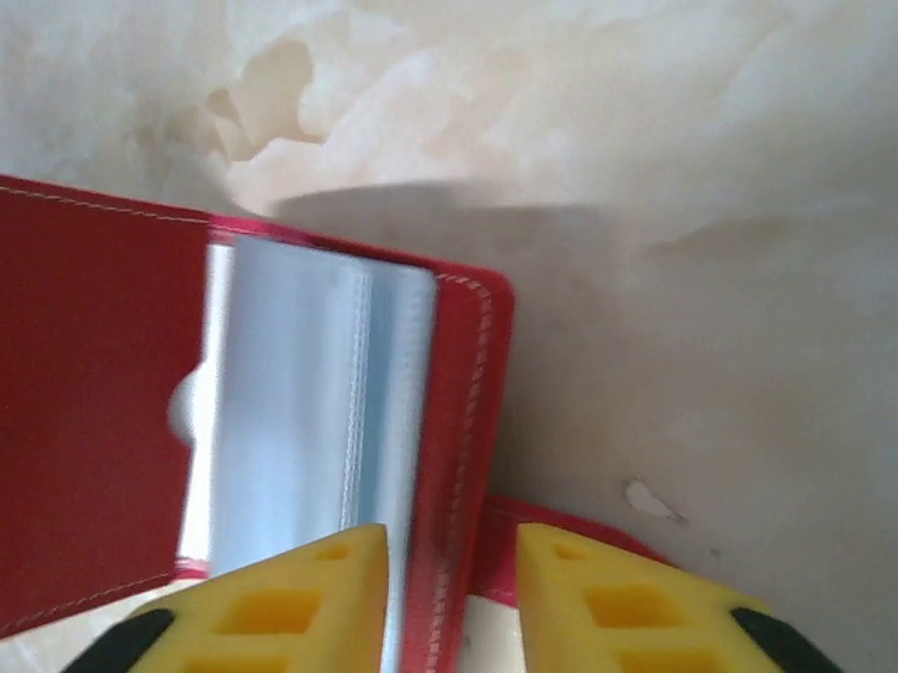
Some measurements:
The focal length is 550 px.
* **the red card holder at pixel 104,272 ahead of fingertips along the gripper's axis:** 4.2 cm
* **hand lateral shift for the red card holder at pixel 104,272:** left 7.3 cm
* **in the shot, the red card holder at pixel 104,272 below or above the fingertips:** above
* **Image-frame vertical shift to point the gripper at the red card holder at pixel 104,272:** up
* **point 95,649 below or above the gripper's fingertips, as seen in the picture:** below
